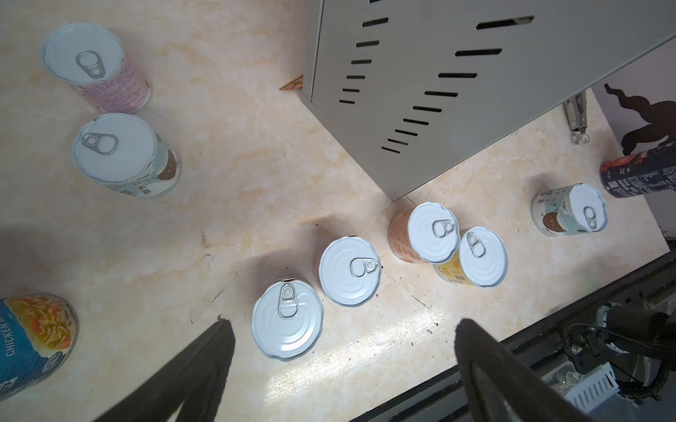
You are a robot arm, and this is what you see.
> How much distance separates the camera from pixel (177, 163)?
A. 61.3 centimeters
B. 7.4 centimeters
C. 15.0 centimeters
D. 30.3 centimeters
D.
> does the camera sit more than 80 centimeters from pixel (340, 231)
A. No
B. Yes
A.
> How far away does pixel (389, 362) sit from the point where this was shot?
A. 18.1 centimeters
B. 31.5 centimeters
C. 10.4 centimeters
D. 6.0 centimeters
B.
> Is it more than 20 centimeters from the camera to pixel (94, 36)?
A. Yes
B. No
A.
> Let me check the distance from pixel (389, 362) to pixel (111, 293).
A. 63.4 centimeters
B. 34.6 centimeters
B.
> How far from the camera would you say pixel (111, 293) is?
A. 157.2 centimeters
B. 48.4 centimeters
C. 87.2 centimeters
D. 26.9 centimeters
D.
